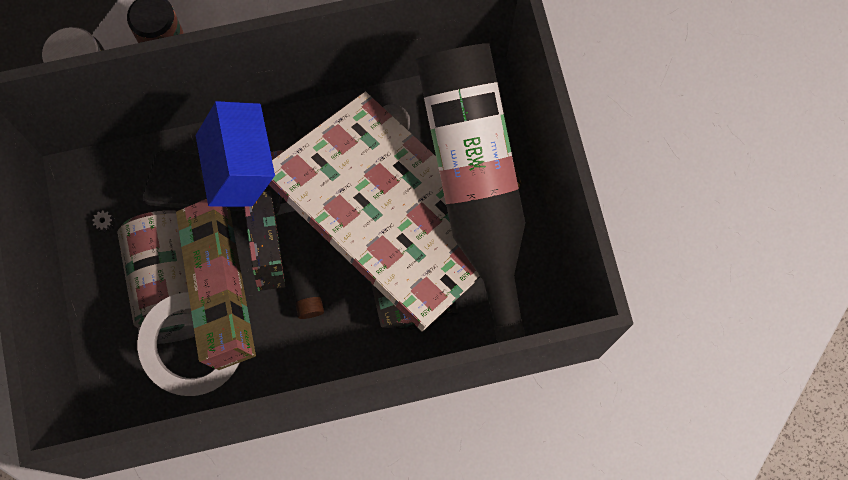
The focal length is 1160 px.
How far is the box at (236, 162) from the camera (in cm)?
118.2
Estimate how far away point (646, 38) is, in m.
1.447
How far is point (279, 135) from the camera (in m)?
1.345
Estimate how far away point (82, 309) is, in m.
1.351
